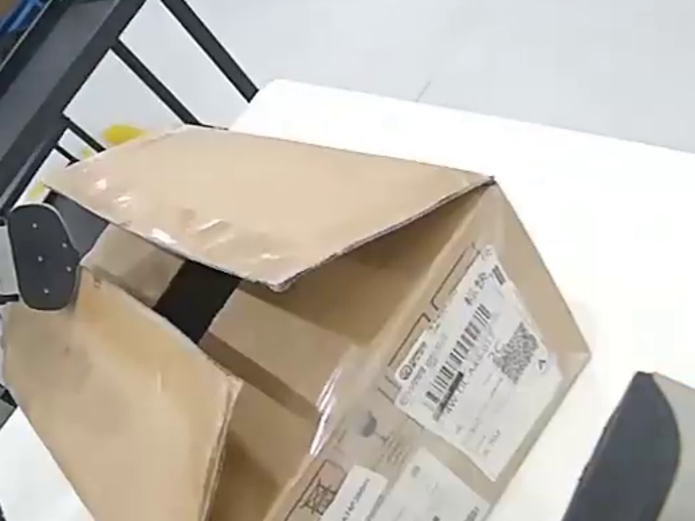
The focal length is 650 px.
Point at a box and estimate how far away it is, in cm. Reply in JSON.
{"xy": [305, 364], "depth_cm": 29.6}
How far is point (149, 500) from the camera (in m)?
0.29
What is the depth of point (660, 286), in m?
0.38
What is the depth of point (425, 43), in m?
1.73
